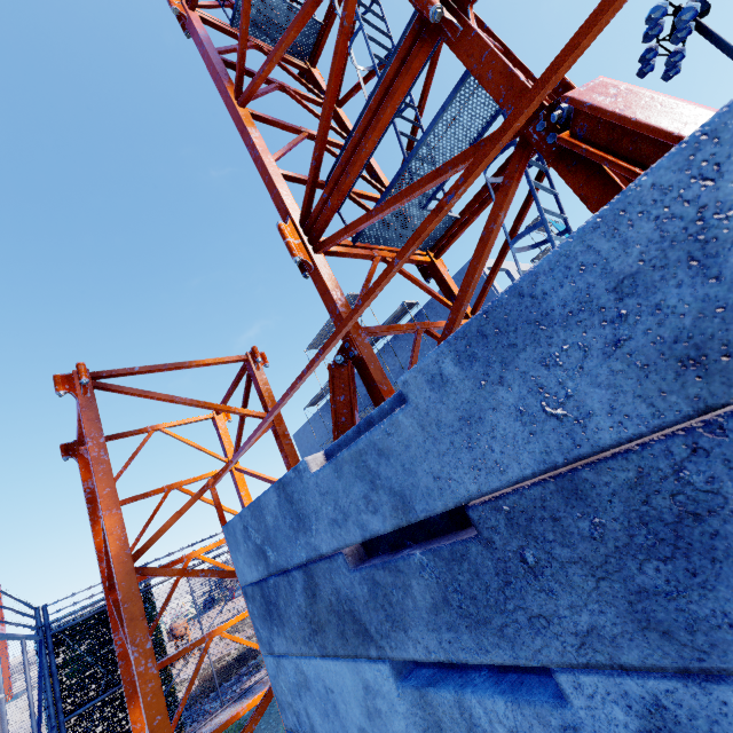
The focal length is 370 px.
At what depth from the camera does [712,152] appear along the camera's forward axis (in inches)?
28.3

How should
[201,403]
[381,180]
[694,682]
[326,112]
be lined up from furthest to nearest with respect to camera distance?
[381,180] → [201,403] → [326,112] → [694,682]

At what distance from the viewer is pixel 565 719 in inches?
43.0

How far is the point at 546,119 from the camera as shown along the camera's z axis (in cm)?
215

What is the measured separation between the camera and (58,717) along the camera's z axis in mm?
5031

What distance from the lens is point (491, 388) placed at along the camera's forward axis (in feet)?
3.71

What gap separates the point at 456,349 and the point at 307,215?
3.53m

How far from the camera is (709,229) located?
2.41ft

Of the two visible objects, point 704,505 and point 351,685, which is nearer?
point 704,505

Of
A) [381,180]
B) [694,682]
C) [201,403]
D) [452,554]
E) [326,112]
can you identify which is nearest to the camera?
[694,682]

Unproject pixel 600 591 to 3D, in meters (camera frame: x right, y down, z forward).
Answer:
(0.62, 0.60, 0.97)

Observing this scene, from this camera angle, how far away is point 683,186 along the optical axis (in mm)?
755

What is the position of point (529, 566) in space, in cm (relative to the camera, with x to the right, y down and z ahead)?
(50, 61, 111)

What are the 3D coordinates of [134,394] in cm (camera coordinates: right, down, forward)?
(-314, 38, 497)

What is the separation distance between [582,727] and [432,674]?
70 centimetres

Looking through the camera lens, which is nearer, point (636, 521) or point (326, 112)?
point (636, 521)

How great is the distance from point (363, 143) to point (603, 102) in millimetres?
2101

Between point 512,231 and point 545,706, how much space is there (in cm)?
478

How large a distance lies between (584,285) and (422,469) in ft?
2.70

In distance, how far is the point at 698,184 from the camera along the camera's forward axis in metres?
0.74

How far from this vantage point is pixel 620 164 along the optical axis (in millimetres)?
1787

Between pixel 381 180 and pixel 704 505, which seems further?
pixel 381 180

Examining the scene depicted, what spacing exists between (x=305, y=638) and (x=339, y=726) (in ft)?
1.55
